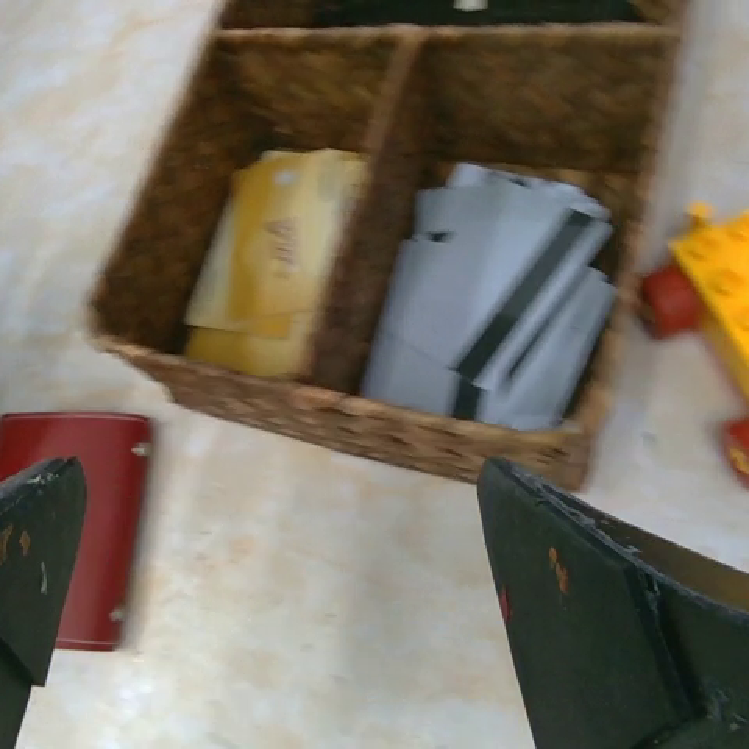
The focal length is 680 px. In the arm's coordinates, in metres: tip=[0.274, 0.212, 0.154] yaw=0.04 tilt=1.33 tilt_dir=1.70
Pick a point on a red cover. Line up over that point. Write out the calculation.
Red cover: pixel (97, 437)
Going straight down, the gripper lands at: (397, 573)
Offset right in the picture ≈ -0.131 m
Offset up in the picture ≈ 0.064 m
Picture right, in the arm's axes = (cos(yaw), sin(yaw)) = (cos(0.04), sin(0.04)) = (0.999, 0.040)
Picture up, in the arm's axes = (-sin(yaw), cos(yaw)) = (-0.040, 0.999)
Move = offset right × picture right + offset up × picture up = -0.131 × (0.999, 0.040) + 0.064 × (-0.040, 0.999) = (-0.133, 0.059) m
Goal = tip + move = (0.274, 0.212) + (-0.133, 0.059) = (0.141, 0.271) m
Length of the move = √((-0.133)² + 0.059²) = 0.145 m
Lined up before moving (within 0.02 m)? 0.145 ≥ 0.02, so no
